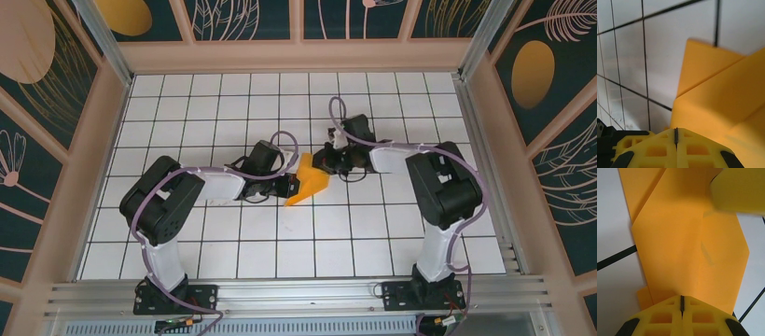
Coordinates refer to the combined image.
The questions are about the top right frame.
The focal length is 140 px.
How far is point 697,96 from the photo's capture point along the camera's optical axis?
0.120m

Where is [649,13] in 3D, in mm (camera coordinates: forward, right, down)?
(150, -35, -78)

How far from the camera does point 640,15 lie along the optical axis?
0.538 feet

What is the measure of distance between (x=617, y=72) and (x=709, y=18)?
0.683ft

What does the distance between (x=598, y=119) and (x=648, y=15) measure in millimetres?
142

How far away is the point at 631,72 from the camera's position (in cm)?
21.0

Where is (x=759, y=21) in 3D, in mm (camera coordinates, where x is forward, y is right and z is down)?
(79, 43, -35)

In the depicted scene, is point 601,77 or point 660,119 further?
point 601,77

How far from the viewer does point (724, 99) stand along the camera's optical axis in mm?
102

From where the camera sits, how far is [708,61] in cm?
10.7

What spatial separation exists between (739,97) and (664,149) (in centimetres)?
5.9

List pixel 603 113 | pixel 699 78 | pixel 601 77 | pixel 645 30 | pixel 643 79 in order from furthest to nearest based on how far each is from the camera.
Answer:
pixel 603 113 → pixel 601 77 → pixel 643 79 → pixel 645 30 → pixel 699 78

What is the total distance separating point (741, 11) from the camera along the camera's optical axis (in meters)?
0.084

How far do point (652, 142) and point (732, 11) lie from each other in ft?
0.298

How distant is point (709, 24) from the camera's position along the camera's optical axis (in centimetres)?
10.1

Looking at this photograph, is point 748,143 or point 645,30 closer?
point 748,143

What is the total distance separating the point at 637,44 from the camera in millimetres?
182

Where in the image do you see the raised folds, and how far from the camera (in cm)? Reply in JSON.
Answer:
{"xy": [729, 105], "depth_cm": 10.0}
